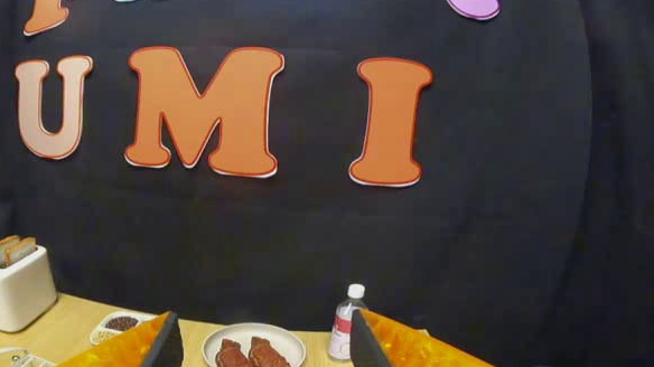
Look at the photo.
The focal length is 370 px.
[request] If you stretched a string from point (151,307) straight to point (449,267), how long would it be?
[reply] About 71.3 centimetres
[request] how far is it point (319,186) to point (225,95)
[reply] About 28.4 centimetres
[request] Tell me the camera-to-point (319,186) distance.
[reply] About 73.6 centimetres
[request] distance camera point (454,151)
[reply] About 72.6 centimetres
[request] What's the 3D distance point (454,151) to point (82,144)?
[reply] About 83.5 centimetres
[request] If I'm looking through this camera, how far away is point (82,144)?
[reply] About 72.0 centimetres
